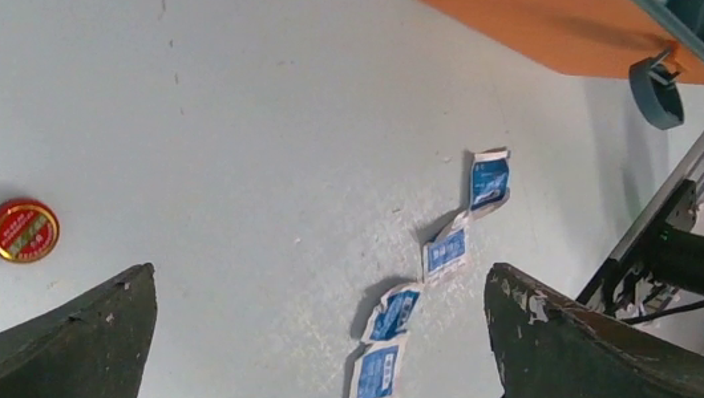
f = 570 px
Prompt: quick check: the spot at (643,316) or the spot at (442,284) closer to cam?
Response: the spot at (442,284)

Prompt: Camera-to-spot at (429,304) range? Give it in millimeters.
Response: 412mm

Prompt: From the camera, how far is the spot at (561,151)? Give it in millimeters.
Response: 489mm

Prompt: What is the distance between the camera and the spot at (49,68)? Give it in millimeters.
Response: 217mm

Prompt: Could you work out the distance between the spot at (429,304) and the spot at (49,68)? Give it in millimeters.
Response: 290mm

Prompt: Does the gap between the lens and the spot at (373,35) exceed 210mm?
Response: yes

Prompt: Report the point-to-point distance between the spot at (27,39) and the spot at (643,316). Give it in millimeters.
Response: 677mm

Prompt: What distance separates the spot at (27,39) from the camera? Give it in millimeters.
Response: 210mm

